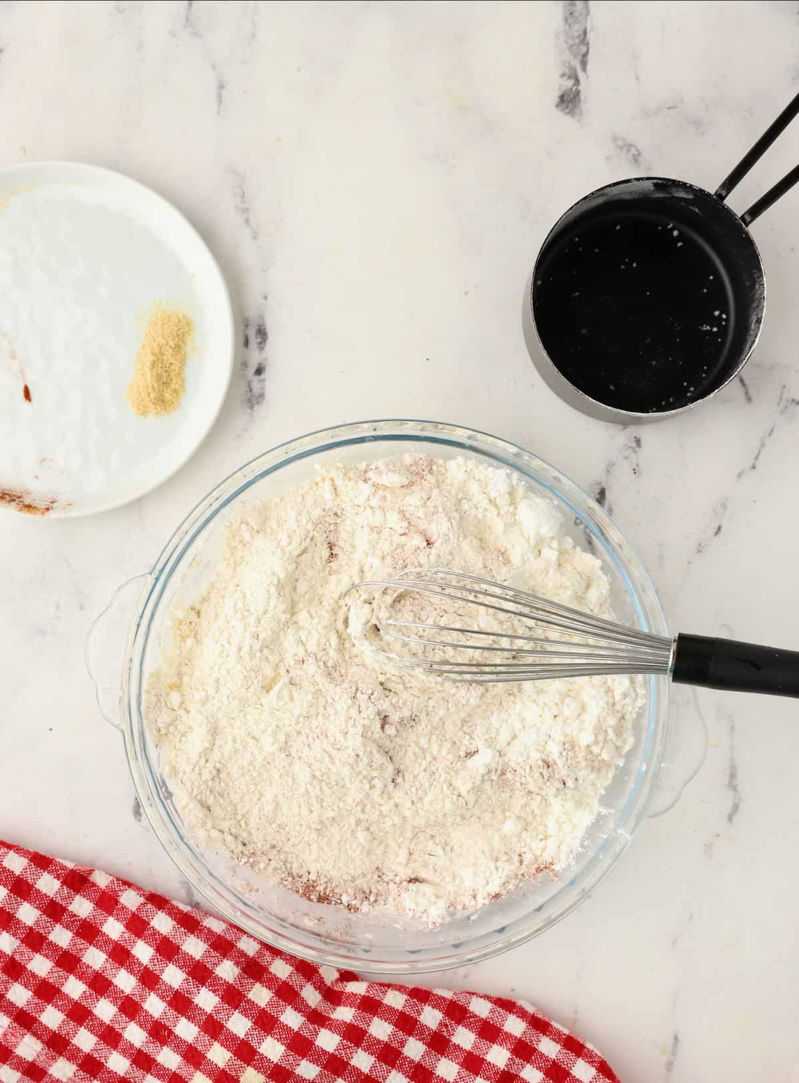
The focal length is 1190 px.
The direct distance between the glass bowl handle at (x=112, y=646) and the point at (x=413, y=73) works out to 293 millimetres.
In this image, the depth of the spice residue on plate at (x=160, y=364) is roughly 528 millimetres.
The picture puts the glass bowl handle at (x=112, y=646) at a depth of 526 millimetres.
